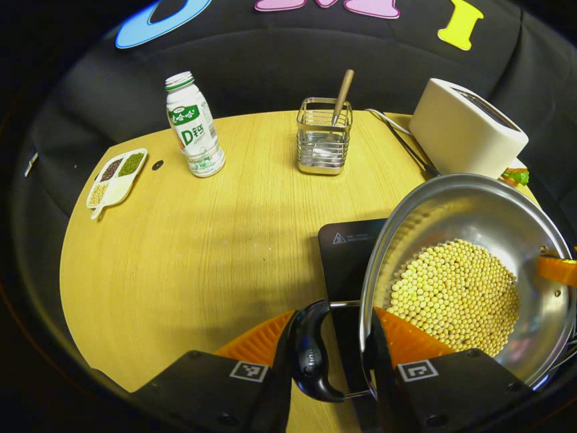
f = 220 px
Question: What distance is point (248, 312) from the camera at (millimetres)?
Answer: 216

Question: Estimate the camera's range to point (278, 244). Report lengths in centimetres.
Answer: 26.4

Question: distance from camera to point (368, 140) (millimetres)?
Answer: 384

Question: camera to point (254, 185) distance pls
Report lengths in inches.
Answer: 12.9

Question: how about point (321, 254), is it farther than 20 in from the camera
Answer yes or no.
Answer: No

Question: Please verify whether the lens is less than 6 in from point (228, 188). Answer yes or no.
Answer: No

